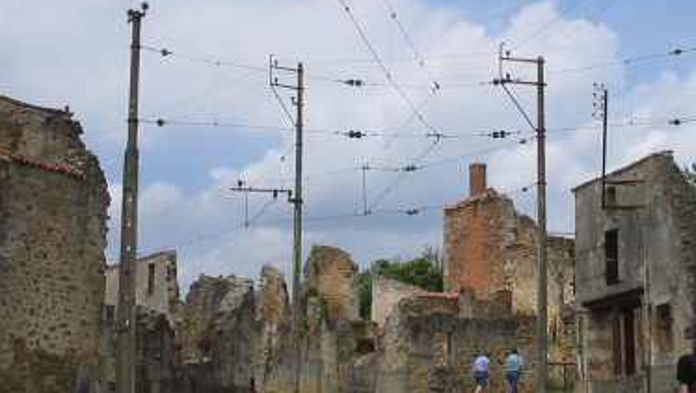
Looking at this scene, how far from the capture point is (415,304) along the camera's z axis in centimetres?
5237

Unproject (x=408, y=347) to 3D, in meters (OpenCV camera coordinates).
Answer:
(2.18, 5.40, 48.25)

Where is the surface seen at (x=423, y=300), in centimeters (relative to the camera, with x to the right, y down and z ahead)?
(314, 432, 5576)

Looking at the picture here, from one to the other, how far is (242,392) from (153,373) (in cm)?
480

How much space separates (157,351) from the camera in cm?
3145

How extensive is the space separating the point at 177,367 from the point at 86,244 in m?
4.37

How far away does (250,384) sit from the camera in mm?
35829

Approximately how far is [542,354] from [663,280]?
4.01m

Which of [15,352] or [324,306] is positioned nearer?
[15,352]

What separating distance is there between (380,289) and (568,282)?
44.4 feet

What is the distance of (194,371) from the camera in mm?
32443

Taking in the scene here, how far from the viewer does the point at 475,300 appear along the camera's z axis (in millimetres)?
56580

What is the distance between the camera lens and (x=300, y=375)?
176ft

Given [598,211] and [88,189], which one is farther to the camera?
[598,211]

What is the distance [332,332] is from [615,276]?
16.4 meters

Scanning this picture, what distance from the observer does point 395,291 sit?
7397cm

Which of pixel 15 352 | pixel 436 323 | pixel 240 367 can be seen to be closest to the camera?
pixel 15 352

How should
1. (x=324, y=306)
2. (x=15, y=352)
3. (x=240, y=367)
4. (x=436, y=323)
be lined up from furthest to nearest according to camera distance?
(x=324, y=306)
(x=436, y=323)
(x=240, y=367)
(x=15, y=352)

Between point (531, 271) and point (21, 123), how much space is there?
36.6 m

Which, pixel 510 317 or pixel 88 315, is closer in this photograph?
pixel 88 315

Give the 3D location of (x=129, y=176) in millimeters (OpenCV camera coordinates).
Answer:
(-4227, -404, 26382)

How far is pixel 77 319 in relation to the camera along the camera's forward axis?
1124 inches

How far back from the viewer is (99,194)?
1162 inches
